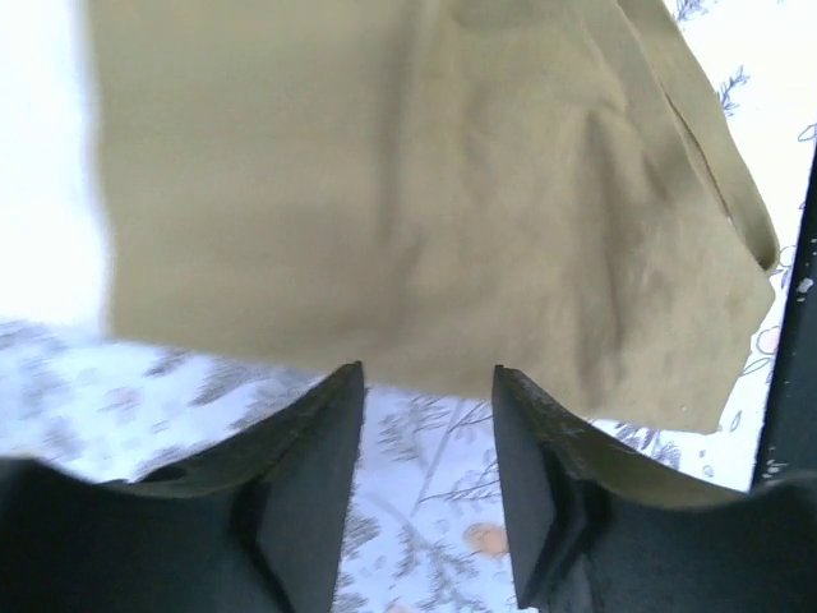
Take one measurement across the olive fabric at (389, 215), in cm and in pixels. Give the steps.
Real span ≈ 20.8 cm
Edges: (107, 215), (766, 215)
Span in the image = 766 - 107 = 659 px
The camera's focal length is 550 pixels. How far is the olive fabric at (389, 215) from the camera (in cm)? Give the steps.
Distance = focal length * real span / span in the image = 550 * 20.8 / 659 = 17.4 cm
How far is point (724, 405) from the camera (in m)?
0.177
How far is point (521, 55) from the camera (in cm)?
14.9
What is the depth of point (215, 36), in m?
0.154
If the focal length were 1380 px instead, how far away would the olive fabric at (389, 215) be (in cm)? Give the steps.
Distance = focal length * real span / span in the image = 1380 * 20.8 / 659 = 43.6 cm
